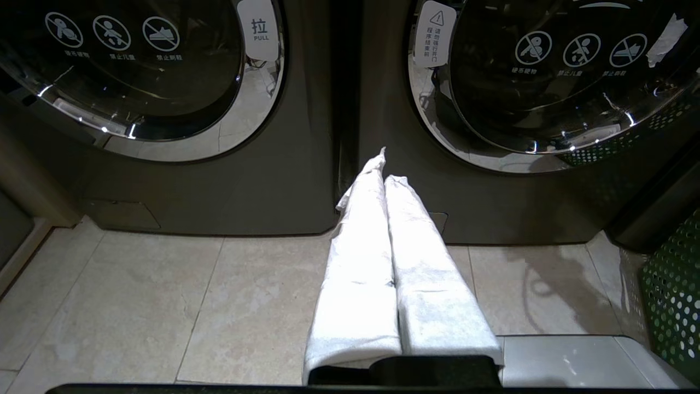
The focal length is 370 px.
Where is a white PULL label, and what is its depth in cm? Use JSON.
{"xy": [438, 15], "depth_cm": 53.3}
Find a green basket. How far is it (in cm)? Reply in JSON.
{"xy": [669, 278], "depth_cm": 81.7}
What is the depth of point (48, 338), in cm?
82.6
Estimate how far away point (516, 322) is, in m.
0.862
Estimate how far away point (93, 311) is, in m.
0.867
